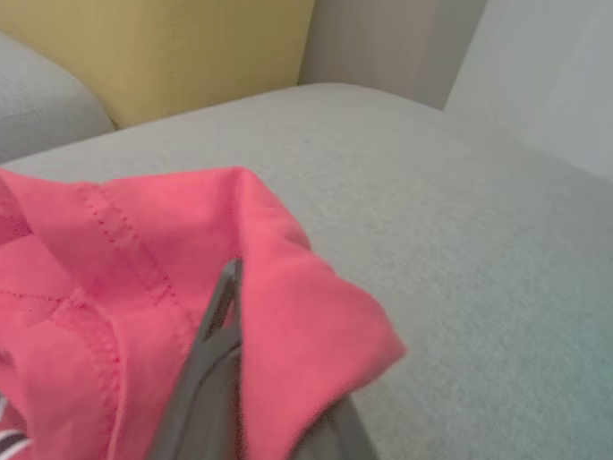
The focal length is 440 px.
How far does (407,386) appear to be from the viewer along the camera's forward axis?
0.208m

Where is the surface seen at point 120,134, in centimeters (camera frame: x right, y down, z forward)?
(-16.2, -8.3, 36.5)

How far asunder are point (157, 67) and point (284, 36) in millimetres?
221

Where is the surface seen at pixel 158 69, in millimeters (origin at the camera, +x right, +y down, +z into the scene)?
(-183, -200, 525)

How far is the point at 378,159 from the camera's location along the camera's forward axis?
0.408 m

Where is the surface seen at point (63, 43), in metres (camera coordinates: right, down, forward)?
(-0.338, -0.261, 0.571)

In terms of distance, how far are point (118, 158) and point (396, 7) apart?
1.597ft

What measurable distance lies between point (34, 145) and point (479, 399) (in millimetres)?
484

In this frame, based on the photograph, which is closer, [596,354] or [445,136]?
[596,354]

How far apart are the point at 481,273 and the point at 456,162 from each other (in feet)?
0.580

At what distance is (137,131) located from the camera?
37.7 centimetres

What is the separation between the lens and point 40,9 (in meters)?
0.574

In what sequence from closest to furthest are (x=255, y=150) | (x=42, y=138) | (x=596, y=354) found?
(x=596, y=354)
(x=255, y=150)
(x=42, y=138)

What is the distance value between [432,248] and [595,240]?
16.7 centimetres

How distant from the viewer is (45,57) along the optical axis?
590mm

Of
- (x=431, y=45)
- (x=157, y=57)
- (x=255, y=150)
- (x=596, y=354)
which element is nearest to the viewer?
(x=596, y=354)

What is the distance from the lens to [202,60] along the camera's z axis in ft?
1.803

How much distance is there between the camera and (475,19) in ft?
2.456

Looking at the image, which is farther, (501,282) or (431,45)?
(431,45)

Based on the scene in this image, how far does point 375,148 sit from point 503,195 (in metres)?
0.120

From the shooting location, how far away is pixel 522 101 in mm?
792

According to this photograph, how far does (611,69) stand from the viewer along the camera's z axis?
2.339 feet

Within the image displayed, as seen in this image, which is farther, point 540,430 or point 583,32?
point 583,32
